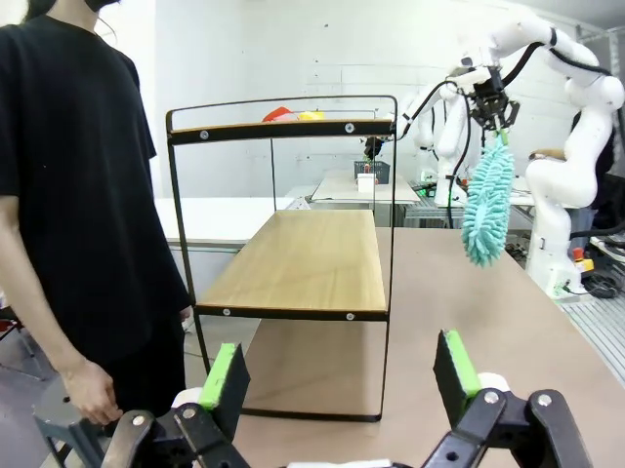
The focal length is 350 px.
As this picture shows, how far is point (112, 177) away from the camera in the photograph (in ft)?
1.675

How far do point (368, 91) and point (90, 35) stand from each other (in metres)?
3.119

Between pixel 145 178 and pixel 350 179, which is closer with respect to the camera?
pixel 145 178

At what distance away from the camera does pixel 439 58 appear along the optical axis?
9.882 feet

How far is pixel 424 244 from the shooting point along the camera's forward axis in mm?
963

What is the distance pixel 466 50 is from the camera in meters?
0.679

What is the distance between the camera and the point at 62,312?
0.423m

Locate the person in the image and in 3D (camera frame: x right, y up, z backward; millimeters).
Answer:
(79, 175), at (-343, 93, -434)

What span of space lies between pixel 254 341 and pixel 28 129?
1.559 feet

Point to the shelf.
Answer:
[304, 257]

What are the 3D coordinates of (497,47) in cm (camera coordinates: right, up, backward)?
(43.4, 45.3, -66.6)

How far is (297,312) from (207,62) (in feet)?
8.329

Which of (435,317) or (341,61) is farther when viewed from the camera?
(341,61)

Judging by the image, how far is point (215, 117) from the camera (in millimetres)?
2551

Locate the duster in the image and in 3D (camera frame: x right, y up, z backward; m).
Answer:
[487,205], at (0.288, 0.057, -0.533)

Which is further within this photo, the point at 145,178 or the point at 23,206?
the point at 145,178

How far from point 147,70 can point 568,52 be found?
6.214 ft

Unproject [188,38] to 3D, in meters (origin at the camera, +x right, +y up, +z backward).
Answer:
(-0.828, 1.341, -1.990)

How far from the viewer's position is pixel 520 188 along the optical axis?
2.228 meters

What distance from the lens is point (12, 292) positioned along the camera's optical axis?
0.338 m
